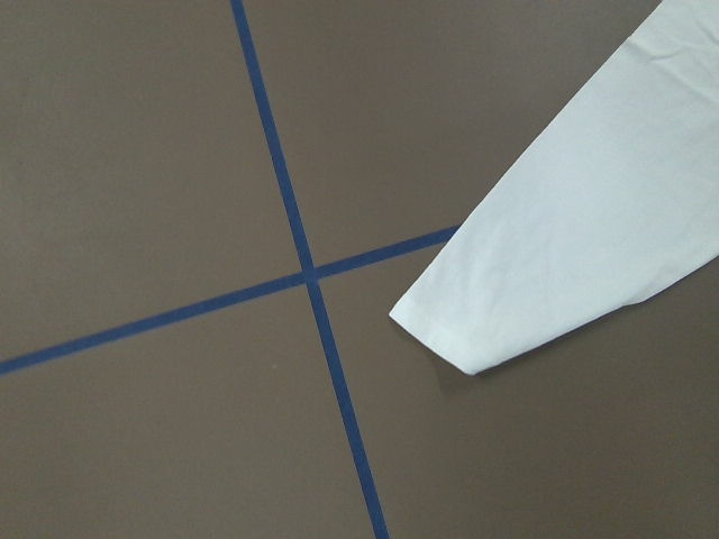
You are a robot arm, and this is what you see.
* **the point at (183, 447) depth value:** 40.4 cm
* **point-to-point distance the point at (179, 243)–the point at (445, 115):** 24.3 cm
* **distance from camera to the point at (684, 413):** 39.5 cm
* **depth to the point at (467, 448):** 39.8 cm
* **the point at (620, 304) distance to camera:** 40.5 cm
* **depth of the point at (445, 115):** 43.4 cm
